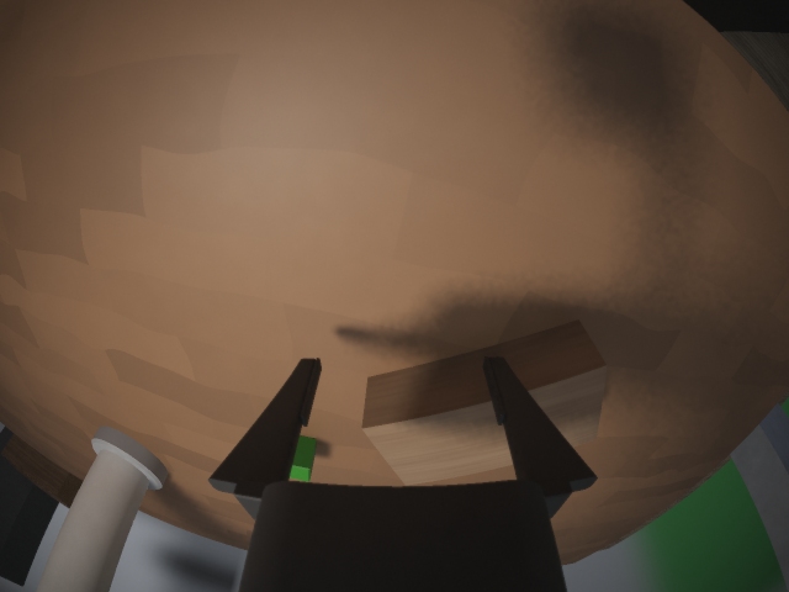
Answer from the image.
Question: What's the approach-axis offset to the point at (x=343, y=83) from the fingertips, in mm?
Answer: Roughly 20 millimeters.

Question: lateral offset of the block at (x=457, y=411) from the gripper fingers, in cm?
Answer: Looks like 2.3 centimeters to the right.

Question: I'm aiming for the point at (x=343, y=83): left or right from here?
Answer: Left!

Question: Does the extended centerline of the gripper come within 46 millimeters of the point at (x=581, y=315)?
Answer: no

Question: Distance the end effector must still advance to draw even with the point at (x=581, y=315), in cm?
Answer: 2.2 centimeters more.

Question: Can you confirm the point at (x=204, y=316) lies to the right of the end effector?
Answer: no

